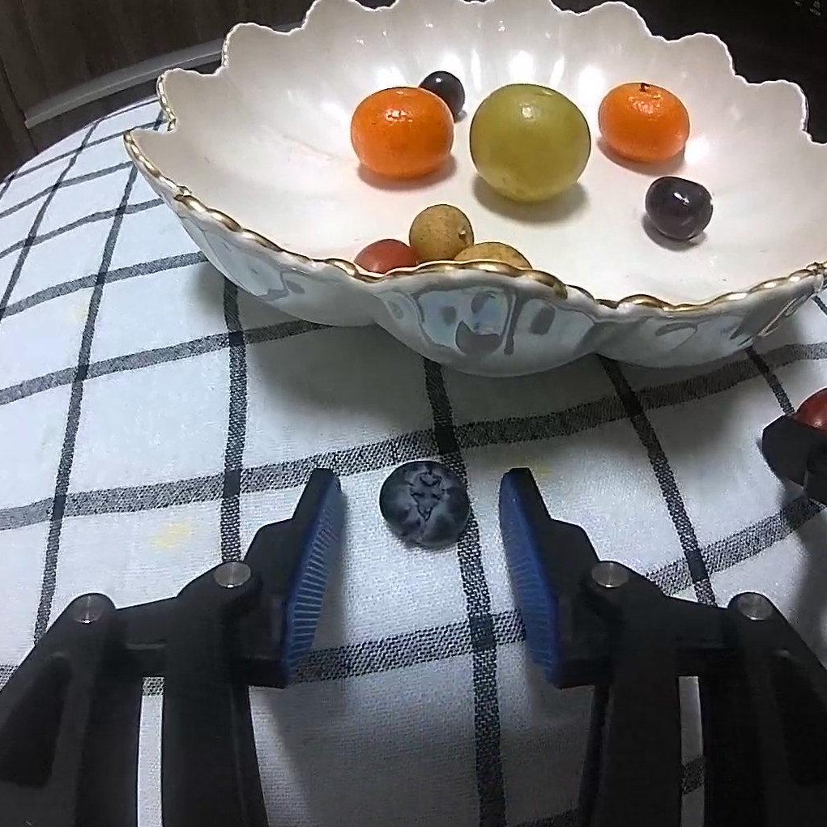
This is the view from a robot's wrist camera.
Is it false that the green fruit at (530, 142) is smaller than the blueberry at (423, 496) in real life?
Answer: yes
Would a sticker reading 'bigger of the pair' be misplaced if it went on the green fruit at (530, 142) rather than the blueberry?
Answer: no
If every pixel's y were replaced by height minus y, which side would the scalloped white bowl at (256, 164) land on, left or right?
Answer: left
